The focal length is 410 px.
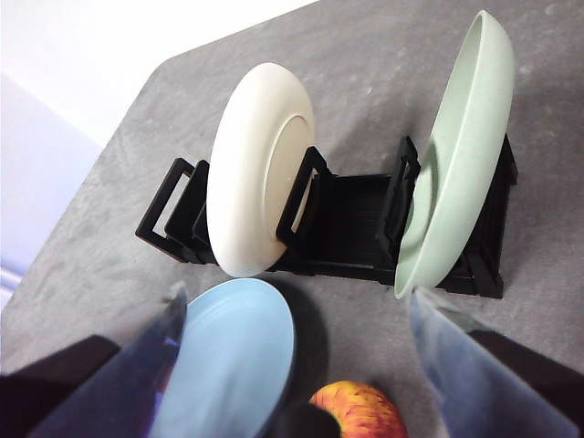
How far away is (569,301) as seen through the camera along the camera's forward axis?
291mm

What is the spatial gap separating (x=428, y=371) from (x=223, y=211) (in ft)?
0.689

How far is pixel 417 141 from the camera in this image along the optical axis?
44.6cm

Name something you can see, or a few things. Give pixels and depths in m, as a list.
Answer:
- cream-white plate (260, 168): 0.316 m
- blue plate (233, 357): 0.424 m
- rack (351, 229): 0.425 m
- apple (360, 411): 0.266 m

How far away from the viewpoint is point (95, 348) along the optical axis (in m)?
0.089

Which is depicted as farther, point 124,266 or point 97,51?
point 97,51

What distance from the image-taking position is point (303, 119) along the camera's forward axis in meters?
0.380

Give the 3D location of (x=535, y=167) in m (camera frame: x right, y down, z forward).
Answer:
(0.203, -0.043, 0.356)

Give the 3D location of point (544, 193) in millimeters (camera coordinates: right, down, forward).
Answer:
(201, -20, 340)

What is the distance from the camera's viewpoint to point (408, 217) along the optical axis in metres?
0.377

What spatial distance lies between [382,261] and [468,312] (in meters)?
0.079

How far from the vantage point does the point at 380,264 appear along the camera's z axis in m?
0.362

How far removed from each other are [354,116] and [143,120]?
54.6 cm

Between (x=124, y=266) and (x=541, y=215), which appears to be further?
(x=124, y=266)

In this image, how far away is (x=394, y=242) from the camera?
1.133 feet

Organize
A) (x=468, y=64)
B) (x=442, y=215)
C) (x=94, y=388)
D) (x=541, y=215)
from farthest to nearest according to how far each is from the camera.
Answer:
(x=541, y=215) → (x=468, y=64) → (x=442, y=215) → (x=94, y=388)

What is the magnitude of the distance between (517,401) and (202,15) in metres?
0.931

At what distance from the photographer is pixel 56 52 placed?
1.108 m
